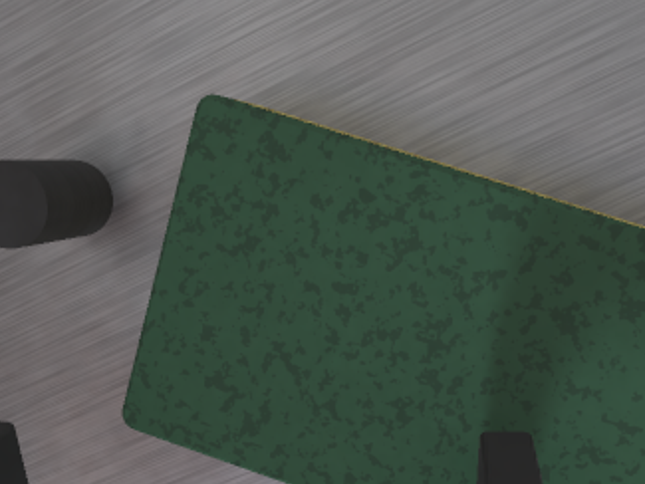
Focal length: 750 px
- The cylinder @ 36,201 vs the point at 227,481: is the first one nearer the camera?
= yes
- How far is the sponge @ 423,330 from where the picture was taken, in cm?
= 13.0
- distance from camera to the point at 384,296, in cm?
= 13.1
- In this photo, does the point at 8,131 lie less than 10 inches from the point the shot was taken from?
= yes
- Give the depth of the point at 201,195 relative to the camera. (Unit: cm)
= 13.6
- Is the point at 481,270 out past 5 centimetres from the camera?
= yes
